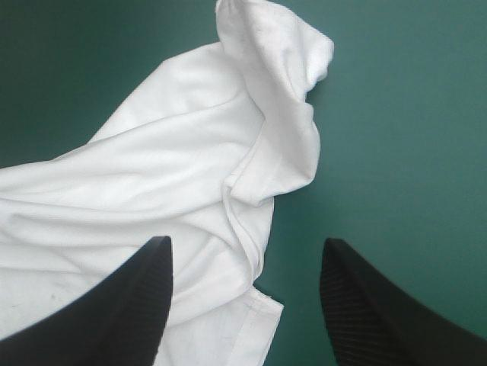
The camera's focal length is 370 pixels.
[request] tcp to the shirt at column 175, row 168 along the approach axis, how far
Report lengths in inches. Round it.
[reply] 7 in
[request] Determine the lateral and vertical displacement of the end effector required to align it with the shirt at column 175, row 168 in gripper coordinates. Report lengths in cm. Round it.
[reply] 6 cm to the left, 4 cm down
